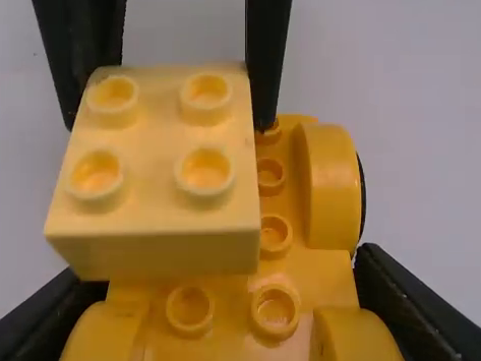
[request] Teleop here, how wide is the yellow studded block at pixel 156,197 so I can set the jaws? Reply in plain English.
[reply] Probably around 3.2 cm.
[request] Camera-to-yellow studded block at pixel 156,197 range? Reply in plain English.
[reply] The yellow studded block at pixel 156,197 sits about 6.4 cm away.
